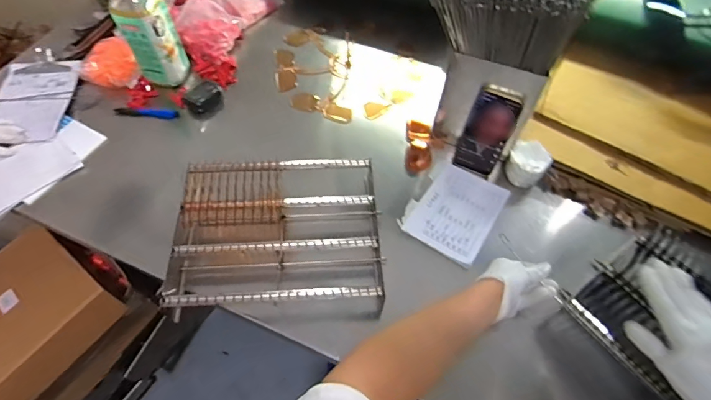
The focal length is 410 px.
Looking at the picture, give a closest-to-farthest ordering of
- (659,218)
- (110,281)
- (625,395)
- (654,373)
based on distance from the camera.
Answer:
(654,373), (625,395), (659,218), (110,281)

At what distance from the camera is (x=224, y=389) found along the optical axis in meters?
1.320

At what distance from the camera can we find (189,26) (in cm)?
90.3

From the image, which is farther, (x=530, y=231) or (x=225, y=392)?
(x=225, y=392)

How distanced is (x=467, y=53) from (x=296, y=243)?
15.46 inches

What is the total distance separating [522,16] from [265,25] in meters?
0.635

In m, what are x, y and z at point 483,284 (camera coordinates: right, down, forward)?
(0.168, 0.110, 0.542)

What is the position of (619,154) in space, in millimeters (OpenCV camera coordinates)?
(482, -84, 755)

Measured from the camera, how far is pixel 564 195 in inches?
29.89

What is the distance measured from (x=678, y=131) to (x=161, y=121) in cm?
101.4

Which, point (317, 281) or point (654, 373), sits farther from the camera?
point (317, 281)

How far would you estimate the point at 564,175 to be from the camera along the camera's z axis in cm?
76.2

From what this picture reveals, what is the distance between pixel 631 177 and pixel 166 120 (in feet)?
2.933

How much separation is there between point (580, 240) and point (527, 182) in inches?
5.24

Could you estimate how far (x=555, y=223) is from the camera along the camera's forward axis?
730mm

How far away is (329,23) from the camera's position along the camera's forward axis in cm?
102.7

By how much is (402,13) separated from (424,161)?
0.339 meters

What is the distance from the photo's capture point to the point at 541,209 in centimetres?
74.4

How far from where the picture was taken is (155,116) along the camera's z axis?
81.3cm

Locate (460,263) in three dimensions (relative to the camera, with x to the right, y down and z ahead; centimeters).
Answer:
(16.8, 10.1, 66.3)

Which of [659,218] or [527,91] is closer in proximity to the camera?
[527,91]

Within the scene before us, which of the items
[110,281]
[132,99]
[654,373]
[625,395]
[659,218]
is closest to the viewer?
[654,373]

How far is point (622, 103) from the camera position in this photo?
0.809m
